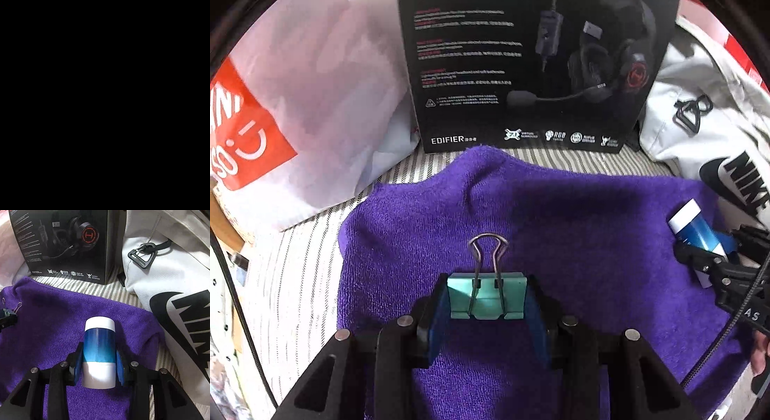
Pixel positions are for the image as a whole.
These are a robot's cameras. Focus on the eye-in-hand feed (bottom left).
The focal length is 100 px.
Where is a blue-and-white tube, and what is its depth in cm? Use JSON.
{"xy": [99, 352], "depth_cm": 9.1}
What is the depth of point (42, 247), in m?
0.13
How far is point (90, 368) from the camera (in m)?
0.09
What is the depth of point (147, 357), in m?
0.09
